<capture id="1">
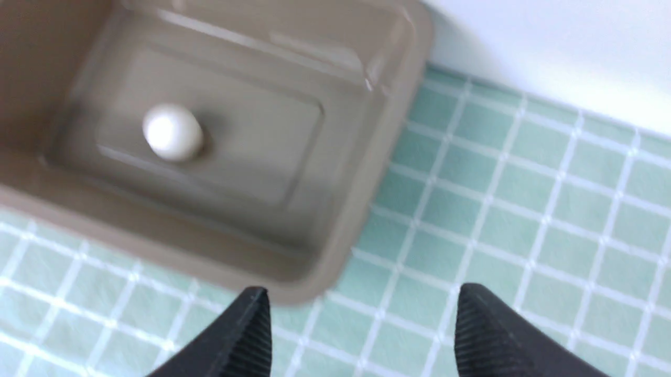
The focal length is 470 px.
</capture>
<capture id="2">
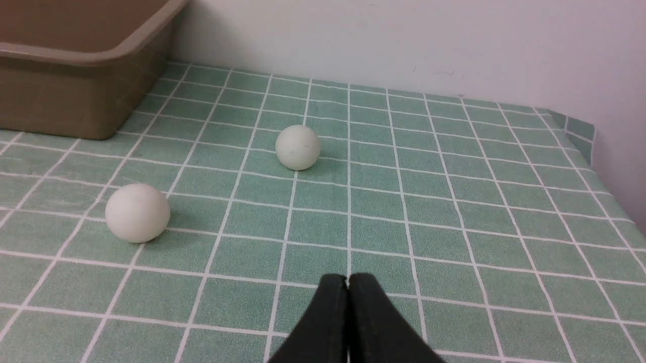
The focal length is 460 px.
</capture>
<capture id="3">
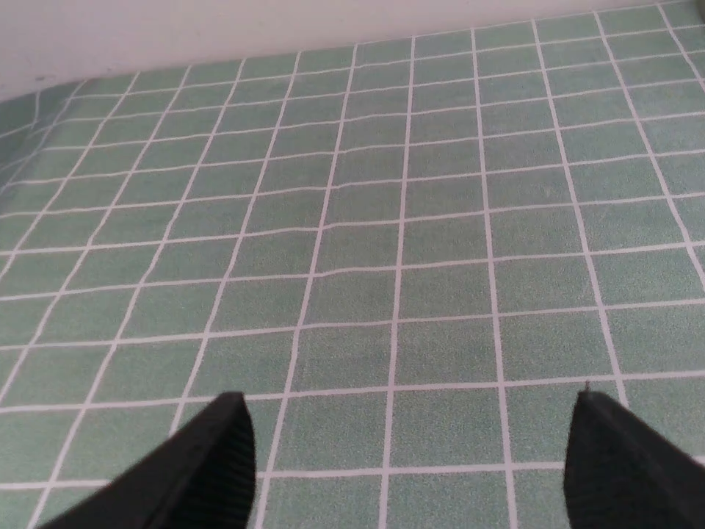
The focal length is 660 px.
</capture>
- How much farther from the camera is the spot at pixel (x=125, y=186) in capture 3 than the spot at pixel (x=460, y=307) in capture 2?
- 15.4 centimetres
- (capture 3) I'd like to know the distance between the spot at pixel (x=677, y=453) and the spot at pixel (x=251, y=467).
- 6.9 centimetres
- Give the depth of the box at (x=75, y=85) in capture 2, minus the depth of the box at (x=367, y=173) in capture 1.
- 5.9 centimetres
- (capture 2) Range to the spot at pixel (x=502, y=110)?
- 57.6 centimetres
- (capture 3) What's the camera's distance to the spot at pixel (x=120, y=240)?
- 42.2 centimetres
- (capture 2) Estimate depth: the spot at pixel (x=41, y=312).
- 26.9 centimetres
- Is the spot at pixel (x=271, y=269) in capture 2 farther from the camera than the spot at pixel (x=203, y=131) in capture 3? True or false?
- false
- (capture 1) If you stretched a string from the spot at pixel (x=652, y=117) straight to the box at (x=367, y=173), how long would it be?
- 22.1 centimetres
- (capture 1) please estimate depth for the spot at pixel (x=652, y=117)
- 34.9 centimetres
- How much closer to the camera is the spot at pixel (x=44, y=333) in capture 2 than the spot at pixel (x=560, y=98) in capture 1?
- 10.9 centimetres
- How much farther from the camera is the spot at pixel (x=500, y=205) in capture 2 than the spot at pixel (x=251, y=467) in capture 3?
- 29.9 centimetres
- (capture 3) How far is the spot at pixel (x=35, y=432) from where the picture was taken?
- 31.9 centimetres
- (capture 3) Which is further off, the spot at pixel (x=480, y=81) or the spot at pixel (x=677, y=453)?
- the spot at pixel (x=480, y=81)
